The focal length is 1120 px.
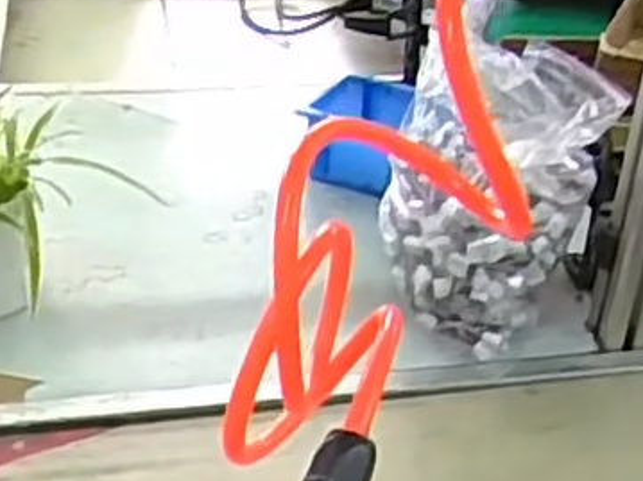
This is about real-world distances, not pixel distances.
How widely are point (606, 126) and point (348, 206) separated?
28.3cm

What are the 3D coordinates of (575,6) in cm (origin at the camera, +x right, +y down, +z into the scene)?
(32.7, -30.1, 143.6)

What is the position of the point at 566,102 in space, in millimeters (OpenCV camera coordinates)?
(179, -101, 814)

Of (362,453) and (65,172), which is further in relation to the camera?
(65,172)

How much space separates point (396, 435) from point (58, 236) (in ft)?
1.196

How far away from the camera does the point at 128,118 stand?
114.3 cm

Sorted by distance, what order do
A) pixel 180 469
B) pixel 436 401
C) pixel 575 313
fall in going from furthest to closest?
pixel 575 313
pixel 436 401
pixel 180 469

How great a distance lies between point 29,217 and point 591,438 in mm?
425

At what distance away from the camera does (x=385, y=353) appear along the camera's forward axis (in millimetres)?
381

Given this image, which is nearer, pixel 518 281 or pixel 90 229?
pixel 518 281

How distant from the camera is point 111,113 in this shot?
1.148 m

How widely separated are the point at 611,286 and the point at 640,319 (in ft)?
0.114

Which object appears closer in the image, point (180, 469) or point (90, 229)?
point (180, 469)

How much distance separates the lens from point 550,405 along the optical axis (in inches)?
31.35

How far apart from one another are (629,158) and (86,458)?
16.83 inches

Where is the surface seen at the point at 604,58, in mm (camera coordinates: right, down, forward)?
(280, -181, 1103)

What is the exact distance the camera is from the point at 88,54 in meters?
1.557

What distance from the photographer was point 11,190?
0.828 metres

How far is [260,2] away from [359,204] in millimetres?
691

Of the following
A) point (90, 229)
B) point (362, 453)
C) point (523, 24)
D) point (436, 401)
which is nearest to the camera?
point (362, 453)

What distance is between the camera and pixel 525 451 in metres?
0.760

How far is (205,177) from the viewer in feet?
3.529

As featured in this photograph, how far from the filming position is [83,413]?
0.771m
